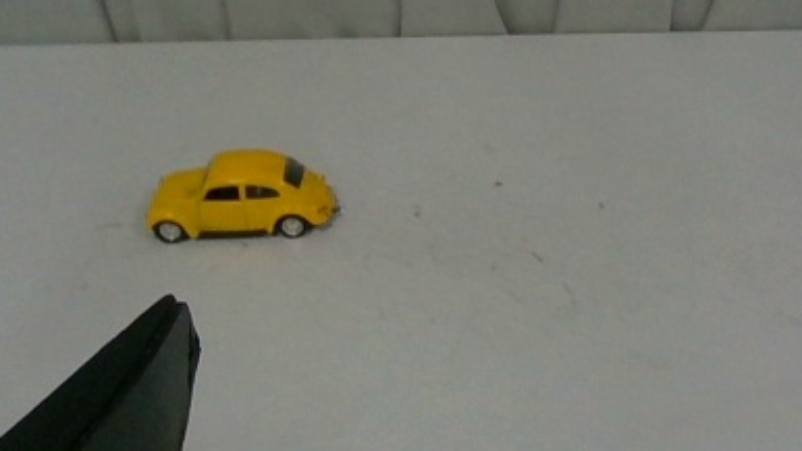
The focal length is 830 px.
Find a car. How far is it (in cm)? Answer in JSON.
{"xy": [250, 190], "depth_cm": 47.5}
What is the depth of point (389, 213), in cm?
53.0
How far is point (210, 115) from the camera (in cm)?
63.5
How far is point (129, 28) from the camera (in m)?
0.688
